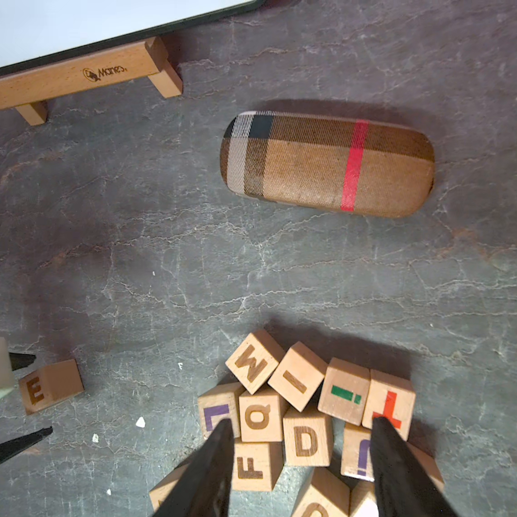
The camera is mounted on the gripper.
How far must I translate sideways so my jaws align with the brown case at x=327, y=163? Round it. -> The left/right displacement of the brown case relative to the tool tip is 2 cm to the right.
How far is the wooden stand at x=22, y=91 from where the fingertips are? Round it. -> Right now, the wooden stand at x=22, y=91 is 35 cm from the gripper tips.
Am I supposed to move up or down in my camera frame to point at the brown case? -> The gripper, to aim squarely at the brown case, must move in the image up.
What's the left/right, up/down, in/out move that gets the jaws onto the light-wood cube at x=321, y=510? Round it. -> To bring the fingertips to the light-wood cube at x=321, y=510, the gripper must move 1 cm to the right, 14 cm down and 5 cm forward.
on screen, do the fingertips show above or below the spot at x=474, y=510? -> In the photo, the fingertips are above the spot at x=474, y=510.
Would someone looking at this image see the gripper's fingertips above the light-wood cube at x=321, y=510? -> Yes.
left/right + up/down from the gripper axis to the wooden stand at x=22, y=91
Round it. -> In the gripper frame, pointing the fingers straight at the wooden stand at x=22, y=91 calls for a shift of 24 cm to the left and 10 cm up.
